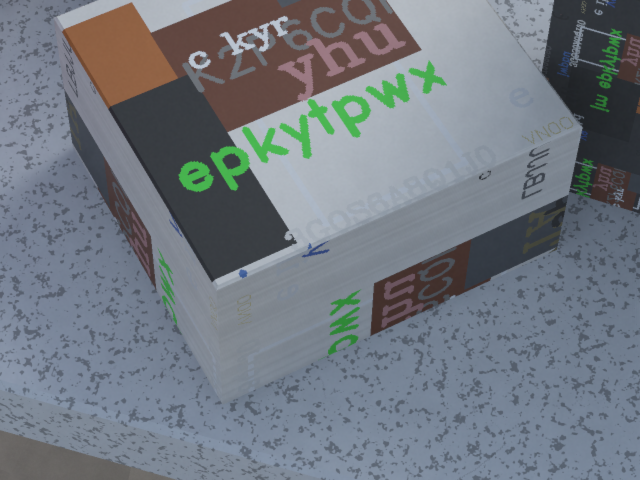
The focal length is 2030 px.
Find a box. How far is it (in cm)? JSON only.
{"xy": [313, 163], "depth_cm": 53.0}
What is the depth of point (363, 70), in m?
0.547
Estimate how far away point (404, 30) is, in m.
0.555
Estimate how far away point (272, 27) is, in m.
0.555
